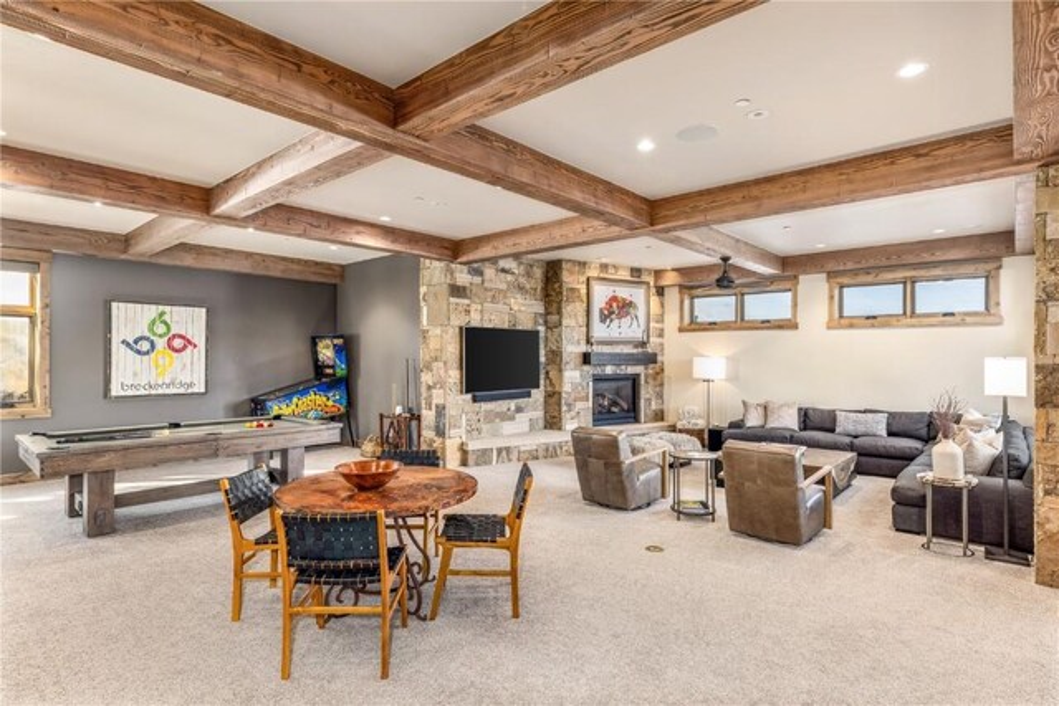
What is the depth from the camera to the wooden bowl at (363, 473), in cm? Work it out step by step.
Edges: (334, 469), (399, 469)
True size across the line of sight ≈ 36.4 cm
Apparent size = 399 - 334 = 65 px
Focal length ≈ 560 px
Distance = focal length * true size / apparent size = 560 * 36.4 / 65 = 313.6 cm
